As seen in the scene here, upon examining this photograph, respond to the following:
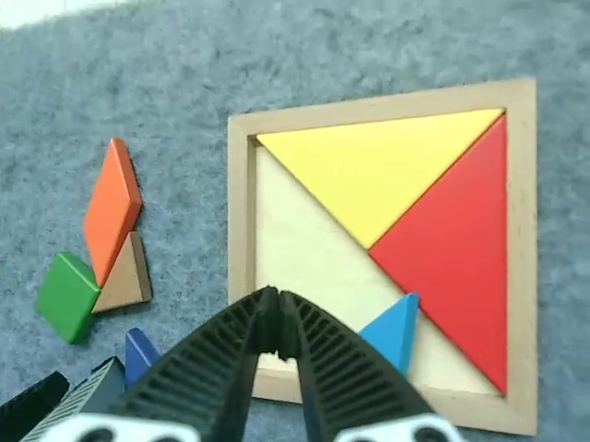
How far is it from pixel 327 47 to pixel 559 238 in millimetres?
118

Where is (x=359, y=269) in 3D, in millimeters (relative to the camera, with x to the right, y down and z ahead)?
(22, 20, 171)

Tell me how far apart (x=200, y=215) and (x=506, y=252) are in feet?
0.439

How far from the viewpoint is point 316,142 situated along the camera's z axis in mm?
172

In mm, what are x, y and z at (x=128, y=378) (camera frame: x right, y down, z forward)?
(-85, 76, 202)

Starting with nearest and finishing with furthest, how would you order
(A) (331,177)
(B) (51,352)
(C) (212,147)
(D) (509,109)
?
(D) (509,109) → (A) (331,177) → (C) (212,147) → (B) (51,352)

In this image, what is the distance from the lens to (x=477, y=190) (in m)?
0.149

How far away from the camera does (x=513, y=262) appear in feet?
0.474

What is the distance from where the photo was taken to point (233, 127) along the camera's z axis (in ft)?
0.611

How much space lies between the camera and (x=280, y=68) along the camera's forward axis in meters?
0.187

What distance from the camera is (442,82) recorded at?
16.2 centimetres

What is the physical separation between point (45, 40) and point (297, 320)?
238 millimetres

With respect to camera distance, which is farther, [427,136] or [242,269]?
[242,269]

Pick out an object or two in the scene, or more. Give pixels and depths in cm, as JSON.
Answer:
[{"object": "large yellow triangle", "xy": [378, 175], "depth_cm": 16.2}, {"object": "square wooden tray", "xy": [241, 230], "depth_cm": 18.4}, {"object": "small light-blue triangle", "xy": [391, 331], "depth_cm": 15.5}, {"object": "large red triangle", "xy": [455, 249], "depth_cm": 15.1}]

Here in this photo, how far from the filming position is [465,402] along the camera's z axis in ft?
0.493

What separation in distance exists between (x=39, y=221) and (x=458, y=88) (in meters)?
0.232

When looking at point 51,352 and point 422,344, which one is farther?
point 51,352

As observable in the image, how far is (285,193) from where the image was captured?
183mm
